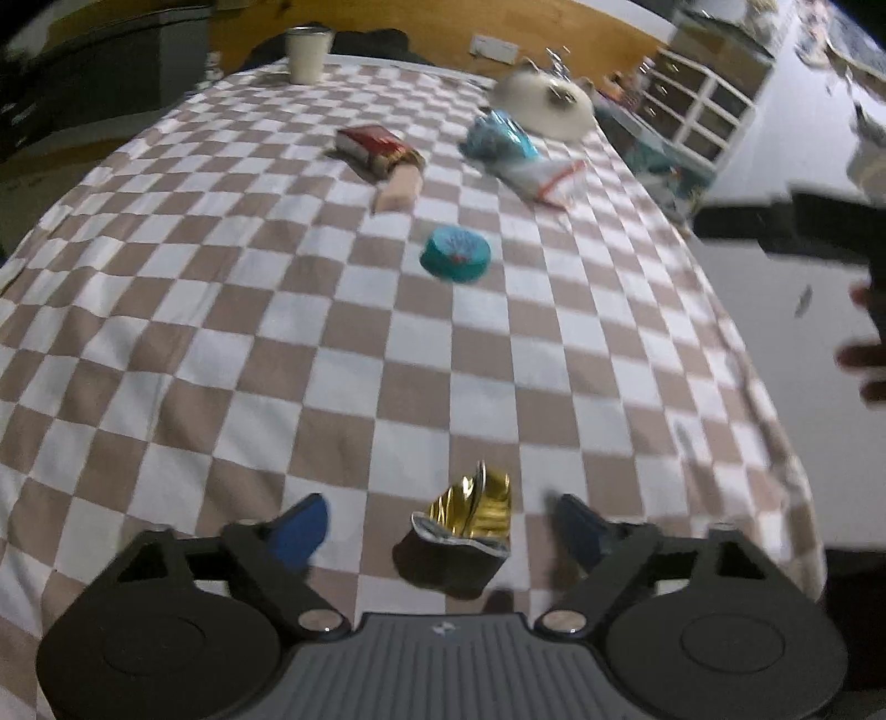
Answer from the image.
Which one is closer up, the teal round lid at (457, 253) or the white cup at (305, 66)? The teal round lid
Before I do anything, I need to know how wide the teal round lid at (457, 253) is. Around 4.7cm
